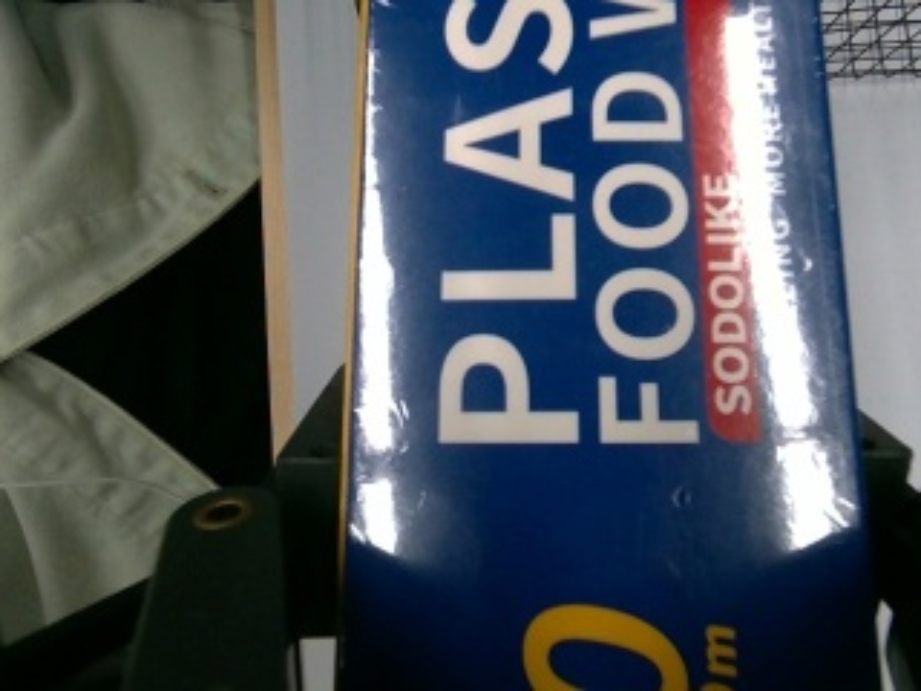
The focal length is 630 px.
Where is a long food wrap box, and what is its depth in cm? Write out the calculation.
Position in the image: (608, 539)
Edges: (352, 345), (847, 345)
Size in the image = 847 − 352 = 495 px
Actual size ≈ 5.9 cm
Depth = focal length × actual size / size in the image = 630 × 5.9 / 495 = 7.5 cm
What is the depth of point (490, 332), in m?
0.075
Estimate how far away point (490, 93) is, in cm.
7.9
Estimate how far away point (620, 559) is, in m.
0.070
